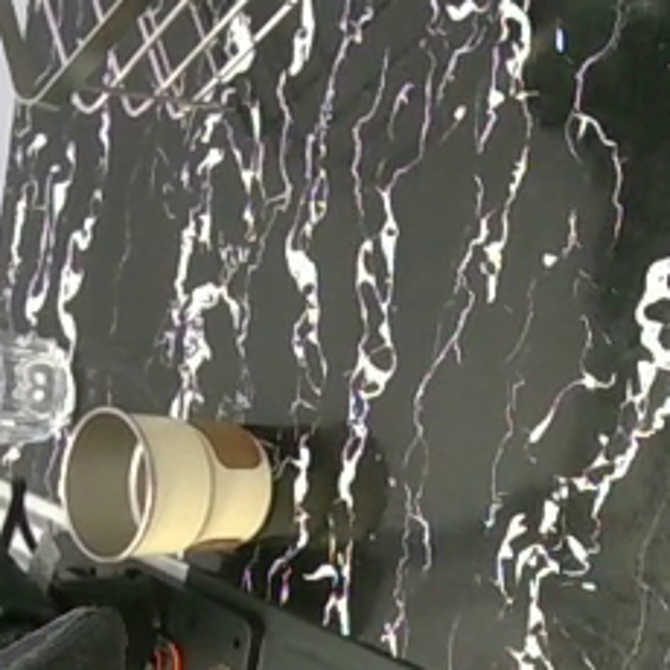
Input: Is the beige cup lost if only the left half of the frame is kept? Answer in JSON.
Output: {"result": "no"}
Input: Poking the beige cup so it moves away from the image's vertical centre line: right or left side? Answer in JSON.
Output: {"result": "right"}
